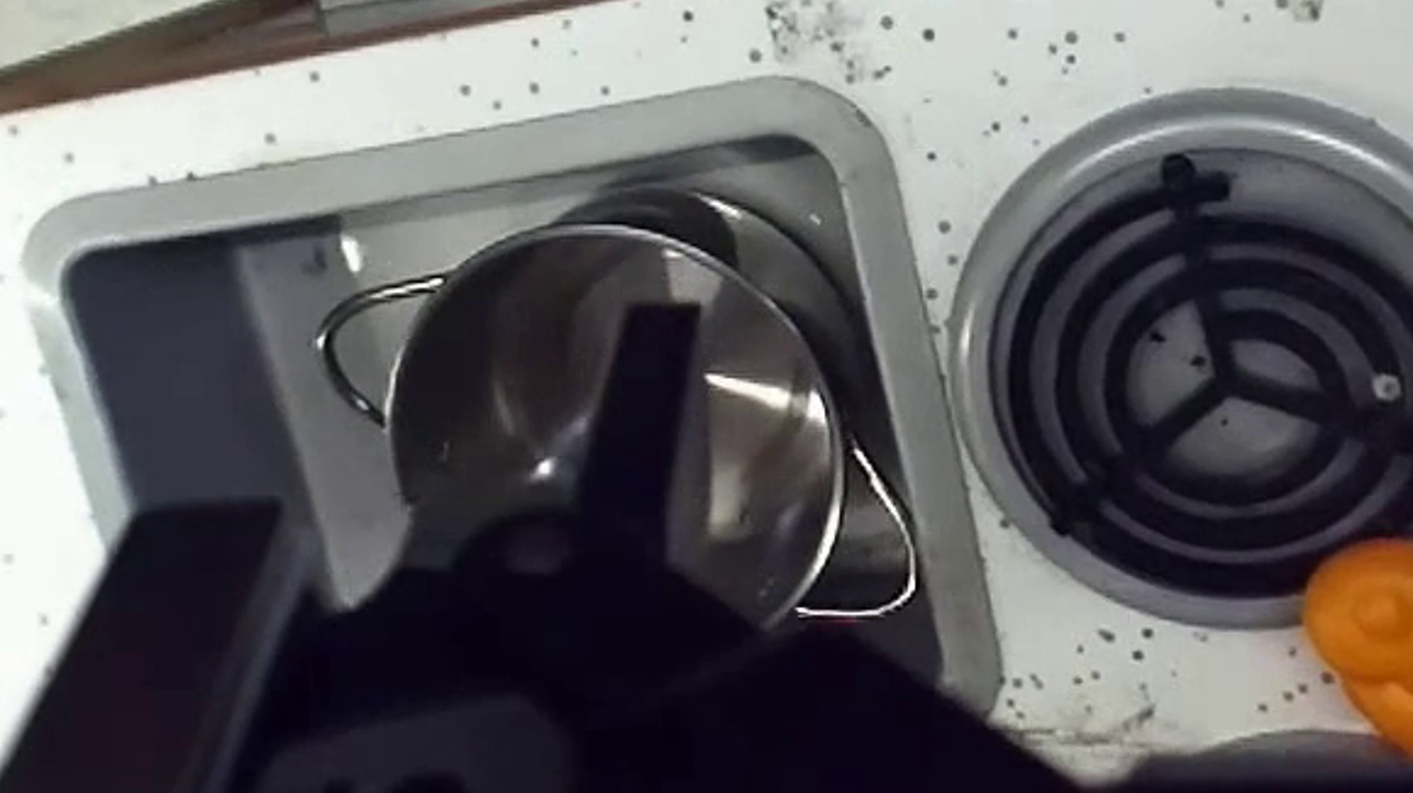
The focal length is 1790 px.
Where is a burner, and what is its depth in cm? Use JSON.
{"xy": [1238, 330], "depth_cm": 42.7}
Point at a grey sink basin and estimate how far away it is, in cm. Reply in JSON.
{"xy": [196, 276], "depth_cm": 54.4}
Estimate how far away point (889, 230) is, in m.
0.447
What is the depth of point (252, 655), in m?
0.100
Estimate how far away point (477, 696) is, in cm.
11.2
